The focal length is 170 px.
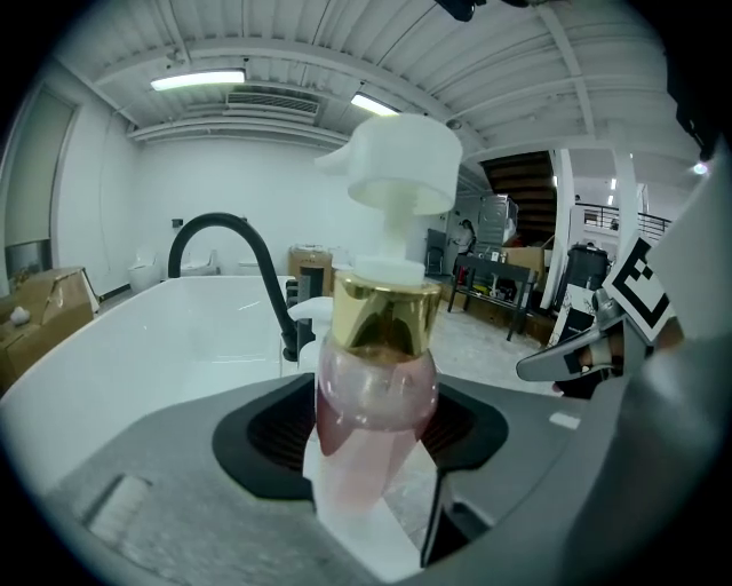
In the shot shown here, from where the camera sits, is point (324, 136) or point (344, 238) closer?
point (324, 136)

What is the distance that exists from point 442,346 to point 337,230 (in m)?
2.649

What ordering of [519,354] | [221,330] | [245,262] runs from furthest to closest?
[245,262] → [519,354] → [221,330]

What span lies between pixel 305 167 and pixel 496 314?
12.988 feet

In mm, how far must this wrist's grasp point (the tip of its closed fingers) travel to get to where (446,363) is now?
1426

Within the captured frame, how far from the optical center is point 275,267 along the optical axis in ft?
9.318

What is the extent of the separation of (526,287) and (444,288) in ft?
4.737

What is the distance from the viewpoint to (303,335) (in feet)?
0.703

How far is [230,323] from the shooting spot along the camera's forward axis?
82.9 centimetres

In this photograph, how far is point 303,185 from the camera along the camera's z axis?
104.83 inches

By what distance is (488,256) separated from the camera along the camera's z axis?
2293mm

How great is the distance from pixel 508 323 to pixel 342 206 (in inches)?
133.99

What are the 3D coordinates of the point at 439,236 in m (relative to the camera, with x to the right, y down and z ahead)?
(1.878, -1.382, 4.097)

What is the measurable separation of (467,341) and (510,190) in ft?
11.327

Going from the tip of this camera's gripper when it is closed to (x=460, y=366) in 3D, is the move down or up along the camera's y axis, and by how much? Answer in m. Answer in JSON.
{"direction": "down", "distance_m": 0.559}

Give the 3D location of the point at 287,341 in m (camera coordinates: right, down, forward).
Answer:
(-0.149, 0.098, 0.308)

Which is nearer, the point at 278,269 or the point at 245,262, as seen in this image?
the point at 245,262

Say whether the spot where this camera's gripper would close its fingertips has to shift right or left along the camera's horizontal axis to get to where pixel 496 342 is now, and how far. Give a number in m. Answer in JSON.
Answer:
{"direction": "right", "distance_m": 1.481}

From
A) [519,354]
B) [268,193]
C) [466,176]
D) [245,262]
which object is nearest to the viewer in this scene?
[519,354]

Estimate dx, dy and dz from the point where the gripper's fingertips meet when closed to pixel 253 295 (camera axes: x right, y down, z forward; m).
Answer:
(-0.637, -0.024, 0.761)

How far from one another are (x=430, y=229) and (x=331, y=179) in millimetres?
2552

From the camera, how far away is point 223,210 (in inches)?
86.43

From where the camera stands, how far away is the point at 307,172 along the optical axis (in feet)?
8.567

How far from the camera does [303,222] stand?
2850mm

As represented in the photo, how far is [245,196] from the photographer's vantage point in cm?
229.7

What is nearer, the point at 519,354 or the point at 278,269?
the point at 519,354

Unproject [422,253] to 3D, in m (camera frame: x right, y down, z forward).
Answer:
(1.449, -0.949, 4.242)
